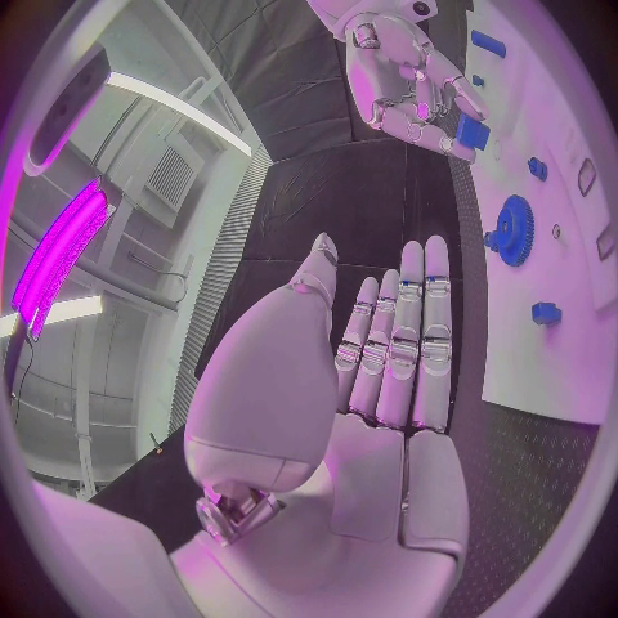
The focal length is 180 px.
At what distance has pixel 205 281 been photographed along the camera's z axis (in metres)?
1.364

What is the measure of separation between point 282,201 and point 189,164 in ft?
5.501

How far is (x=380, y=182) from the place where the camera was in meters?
0.813

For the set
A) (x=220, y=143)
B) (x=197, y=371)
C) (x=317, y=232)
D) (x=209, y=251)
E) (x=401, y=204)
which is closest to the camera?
(x=401, y=204)

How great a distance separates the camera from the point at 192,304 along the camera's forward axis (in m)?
1.435

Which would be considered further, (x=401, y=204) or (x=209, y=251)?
(x=209, y=251)

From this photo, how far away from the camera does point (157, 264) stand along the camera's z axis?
173.0cm

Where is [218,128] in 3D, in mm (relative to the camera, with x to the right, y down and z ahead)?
(-859, -1349, 1135)

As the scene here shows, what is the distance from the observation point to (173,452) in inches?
20.18

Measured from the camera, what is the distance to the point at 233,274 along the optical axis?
3.972 ft

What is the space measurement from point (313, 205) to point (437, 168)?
0.742 meters

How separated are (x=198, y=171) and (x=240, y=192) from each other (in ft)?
3.316

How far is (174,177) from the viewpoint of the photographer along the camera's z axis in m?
1.480

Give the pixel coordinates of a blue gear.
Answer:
(515, 231)

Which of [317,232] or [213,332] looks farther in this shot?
[213,332]

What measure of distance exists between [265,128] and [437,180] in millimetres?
1190

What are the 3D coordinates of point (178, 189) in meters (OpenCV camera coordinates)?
(-1.635, -1.193, 1.580)

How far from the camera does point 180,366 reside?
1307 mm
